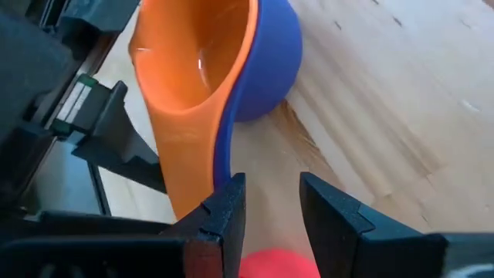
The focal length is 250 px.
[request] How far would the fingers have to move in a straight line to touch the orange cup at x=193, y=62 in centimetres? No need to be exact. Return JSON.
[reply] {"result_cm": 10}
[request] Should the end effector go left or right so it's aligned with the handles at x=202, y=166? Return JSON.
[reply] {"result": "left"}
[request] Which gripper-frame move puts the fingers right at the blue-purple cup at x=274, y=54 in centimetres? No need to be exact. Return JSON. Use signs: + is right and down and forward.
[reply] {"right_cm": 0, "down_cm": -5, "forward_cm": 2}
